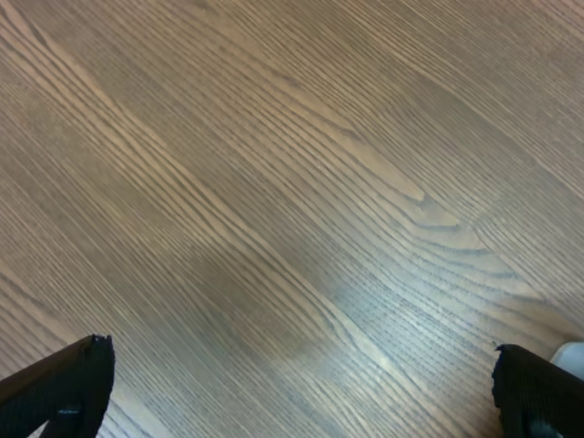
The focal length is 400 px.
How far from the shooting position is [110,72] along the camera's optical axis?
35.4 centimetres

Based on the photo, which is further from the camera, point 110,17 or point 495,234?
point 110,17

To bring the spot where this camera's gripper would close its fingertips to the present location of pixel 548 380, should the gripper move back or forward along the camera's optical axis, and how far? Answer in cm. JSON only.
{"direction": "back", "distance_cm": 2.2}

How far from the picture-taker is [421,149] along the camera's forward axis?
34.0cm

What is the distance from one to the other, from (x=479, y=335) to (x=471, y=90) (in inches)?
8.35

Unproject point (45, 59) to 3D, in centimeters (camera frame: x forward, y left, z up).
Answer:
(35.6, 22.0, 14.3)

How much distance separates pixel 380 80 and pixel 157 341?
0.291 meters

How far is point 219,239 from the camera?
331 mm

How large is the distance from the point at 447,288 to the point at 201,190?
221mm

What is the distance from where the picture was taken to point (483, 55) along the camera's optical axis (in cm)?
35.2

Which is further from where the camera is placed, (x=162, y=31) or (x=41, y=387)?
(x=162, y=31)

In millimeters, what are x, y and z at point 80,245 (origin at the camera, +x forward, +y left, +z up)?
(331, 175, -22)

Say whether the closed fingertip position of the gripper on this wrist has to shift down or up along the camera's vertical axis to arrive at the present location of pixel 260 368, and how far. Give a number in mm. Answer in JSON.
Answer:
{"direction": "down", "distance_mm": 85}

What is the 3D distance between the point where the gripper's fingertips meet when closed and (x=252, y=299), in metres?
0.233

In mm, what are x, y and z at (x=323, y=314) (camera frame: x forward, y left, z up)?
(321, -25, -78)

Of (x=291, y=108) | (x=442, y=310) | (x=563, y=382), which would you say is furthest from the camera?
(x=291, y=108)

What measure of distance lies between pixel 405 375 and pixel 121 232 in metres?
0.261

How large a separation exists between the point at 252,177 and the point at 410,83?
16.4 centimetres

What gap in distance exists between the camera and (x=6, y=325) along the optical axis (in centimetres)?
32.3

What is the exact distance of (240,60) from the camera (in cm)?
35.4

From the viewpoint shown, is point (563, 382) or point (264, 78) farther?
point (264, 78)

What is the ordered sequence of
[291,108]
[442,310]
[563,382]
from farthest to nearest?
1. [291,108]
2. [442,310]
3. [563,382]

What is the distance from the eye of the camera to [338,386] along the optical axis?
313mm

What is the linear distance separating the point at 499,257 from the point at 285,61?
25.1 cm

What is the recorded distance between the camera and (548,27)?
1.168ft

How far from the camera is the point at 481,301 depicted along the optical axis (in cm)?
32.1

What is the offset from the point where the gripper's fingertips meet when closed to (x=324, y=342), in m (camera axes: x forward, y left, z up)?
(0.223, -0.025, -0.066)
